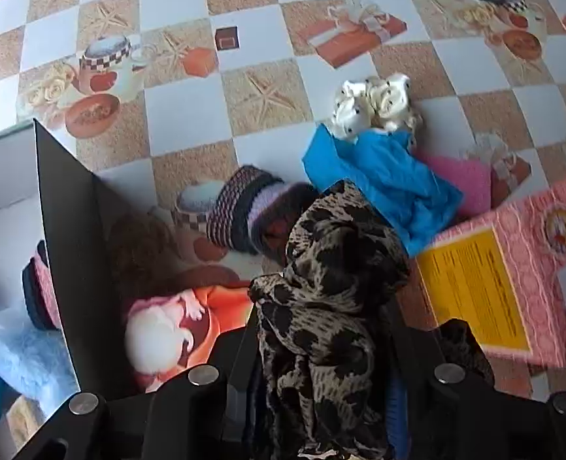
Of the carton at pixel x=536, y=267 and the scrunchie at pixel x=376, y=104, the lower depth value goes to the carton.
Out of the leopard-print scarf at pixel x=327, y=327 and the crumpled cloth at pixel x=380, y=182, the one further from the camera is the crumpled cloth.
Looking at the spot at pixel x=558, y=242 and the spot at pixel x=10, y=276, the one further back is the spot at pixel x=10, y=276.
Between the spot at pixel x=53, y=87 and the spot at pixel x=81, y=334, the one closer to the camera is the spot at pixel x=81, y=334.
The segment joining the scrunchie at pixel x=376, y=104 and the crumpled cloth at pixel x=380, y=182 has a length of 8 centimeters.
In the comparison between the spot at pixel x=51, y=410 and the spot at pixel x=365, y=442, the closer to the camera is the spot at pixel x=365, y=442.
